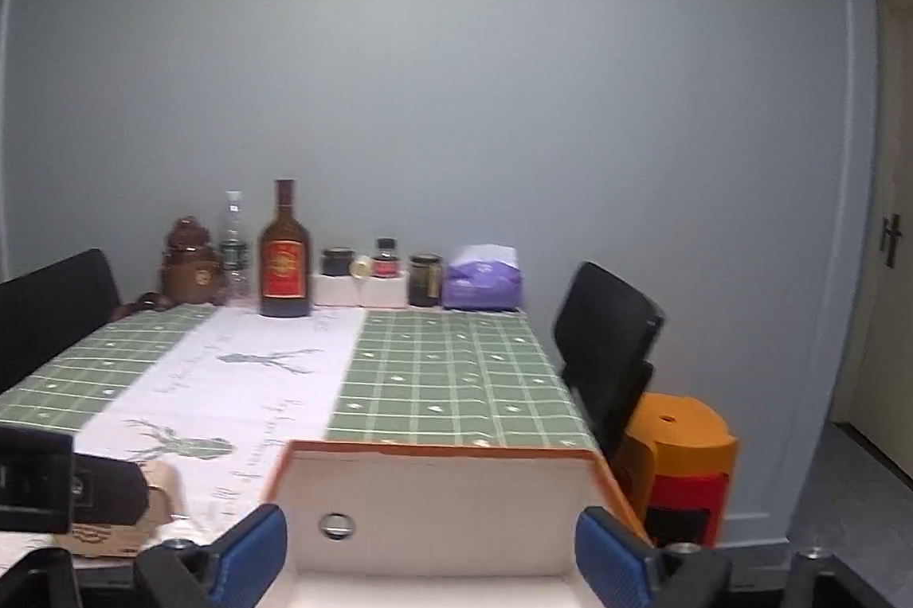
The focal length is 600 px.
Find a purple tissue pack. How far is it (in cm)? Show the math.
Location: (483, 276)
Edge pixels: (444, 278), (522, 278)
Span in pixels = 522 − 444 = 78 px
Actual span ≈ 15.1 cm
Distance from the camera = focal length × actual span ÷ span in pixels = 600 × 15.1 ÷ 78 = 116.2 cm
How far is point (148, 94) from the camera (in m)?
1.070
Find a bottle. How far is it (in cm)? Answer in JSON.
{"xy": [284, 244], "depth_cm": 103.0}
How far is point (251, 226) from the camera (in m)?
1.181
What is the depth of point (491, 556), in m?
0.435
